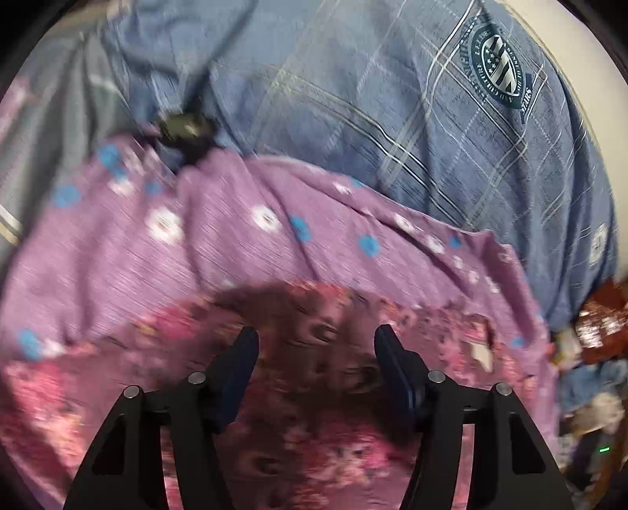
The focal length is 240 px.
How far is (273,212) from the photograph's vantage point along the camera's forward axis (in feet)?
0.58

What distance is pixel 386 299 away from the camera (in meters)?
0.18

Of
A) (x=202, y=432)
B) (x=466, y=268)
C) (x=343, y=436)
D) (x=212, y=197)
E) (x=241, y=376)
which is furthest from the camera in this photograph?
(x=466, y=268)

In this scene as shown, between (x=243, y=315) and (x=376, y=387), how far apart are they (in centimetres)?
9.3

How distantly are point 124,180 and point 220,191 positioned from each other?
8.4cm

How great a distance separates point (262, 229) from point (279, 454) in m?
0.14

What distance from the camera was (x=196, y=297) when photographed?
121 millimetres

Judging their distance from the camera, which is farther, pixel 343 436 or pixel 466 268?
pixel 466 268

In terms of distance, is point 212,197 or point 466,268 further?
point 466,268

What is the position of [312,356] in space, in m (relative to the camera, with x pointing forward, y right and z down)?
(0.133, -0.003, 0.051)

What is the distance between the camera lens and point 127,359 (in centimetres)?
8.1

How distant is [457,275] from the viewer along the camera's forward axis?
22.0cm

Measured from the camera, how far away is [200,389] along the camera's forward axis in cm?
6.7

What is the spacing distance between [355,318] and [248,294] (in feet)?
0.23

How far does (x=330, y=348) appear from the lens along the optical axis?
14.0 cm

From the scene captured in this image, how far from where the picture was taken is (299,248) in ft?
0.57

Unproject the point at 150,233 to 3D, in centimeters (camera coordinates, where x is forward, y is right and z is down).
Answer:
(12.2, -10.3, -2.1)

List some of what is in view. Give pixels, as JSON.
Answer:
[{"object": "round crest", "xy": [498, 64]}]
